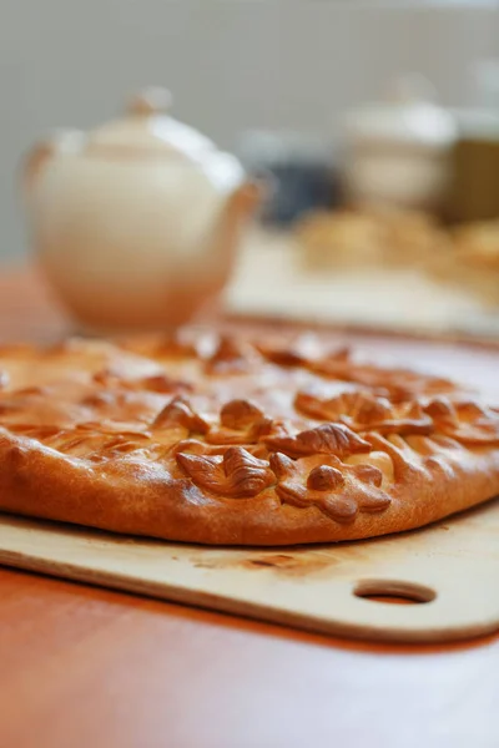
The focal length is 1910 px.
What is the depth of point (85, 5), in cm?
259.3
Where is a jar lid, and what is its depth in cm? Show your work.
Pixel: (403, 119)
Endpoints: (344, 122), (452, 115)
Span in pixels = sqrt((452 - 344)^2 + (122 - 115)^2) = 108 px
Actual span: about 12.2 cm
Depth = focal length * actual span / span in pixels = 1910 * 12.2 / 108 = 215.8 cm
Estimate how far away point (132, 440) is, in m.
1.19
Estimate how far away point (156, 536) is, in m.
1.15
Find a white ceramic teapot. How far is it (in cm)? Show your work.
Pixel: (136, 218)
Endpoints: (104, 328), (166, 91)
Span in pixels = sqrt((166 - 104)^2 + (328 - 91)^2) = 245 px
Actual span: about 19.7 cm
Depth = focal length * actual span / span in pixels = 1910 * 19.7 / 245 = 153.6 cm
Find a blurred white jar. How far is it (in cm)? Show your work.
Pixel: (399, 148)
Endpoints: (382, 203), (421, 77)
Span in pixels = sqrt((421 - 382)^2 + (203 - 77)^2) = 132 px
Actual span: about 15.0 cm
Depth = focal length * actual span / span in pixels = 1910 * 15.0 / 132 = 217.0 cm
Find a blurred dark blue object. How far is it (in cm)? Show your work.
Pixel: (291, 175)
Endpoints: (247, 134), (328, 207)
Span in pixels = sqrt((328 - 247)^2 + (207 - 134)^2) = 109 px
Actual span: about 13.0 cm
Depth = focal length * actual span / span in pixels = 1910 * 13.0 / 109 = 227.8 cm
